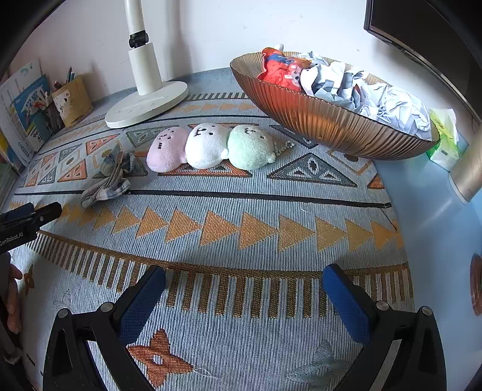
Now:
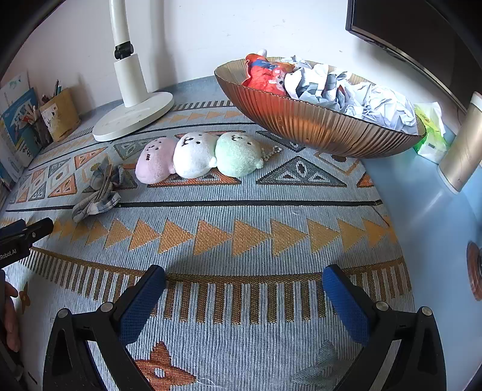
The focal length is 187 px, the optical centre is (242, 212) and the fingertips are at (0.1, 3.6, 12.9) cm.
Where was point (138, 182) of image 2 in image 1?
[148, 170]
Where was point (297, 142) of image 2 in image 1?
[310, 138]
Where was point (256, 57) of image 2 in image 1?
[273, 51]
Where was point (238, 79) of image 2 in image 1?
[253, 72]
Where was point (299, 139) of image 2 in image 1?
[312, 136]
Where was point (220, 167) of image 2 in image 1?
[231, 159]
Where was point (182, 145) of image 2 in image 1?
[195, 135]
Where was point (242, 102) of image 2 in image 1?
[257, 95]
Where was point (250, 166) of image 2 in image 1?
[261, 160]
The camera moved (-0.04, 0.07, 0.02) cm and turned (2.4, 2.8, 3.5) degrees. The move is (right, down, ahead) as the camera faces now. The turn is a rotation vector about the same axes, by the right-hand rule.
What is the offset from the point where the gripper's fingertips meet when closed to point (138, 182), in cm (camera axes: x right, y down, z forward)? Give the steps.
Match in image 1: (148, 170)
Lens distortion: too large to triangulate
Depth ≈ 16.1 cm
Right of the camera ≈ -10.3 cm
Down from the camera ≈ -2.9 cm
From the fingertips = (right, down, depth) - fingertips = (-10.3, -2.9, 16.1) - (0.1, 3.6, 12.9) = (-10.4, -6.5, 3.2) cm
Between the fingers? no
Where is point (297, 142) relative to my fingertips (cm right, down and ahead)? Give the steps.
Match in image 1: (310, 138)
Lens distortion: too large to triangulate
Depth ≈ 16.1 cm
Right of the camera ≈ 5.1 cm
Down from the camera ≈ -6.6 cm
From the fingertips = (right, down, depth) - fingertips = (5.1, -6.6, 16.1) - (0.1, 3.6, 12.9) = (5.0, -10.2, 3.2) cm
Between the fingers? no
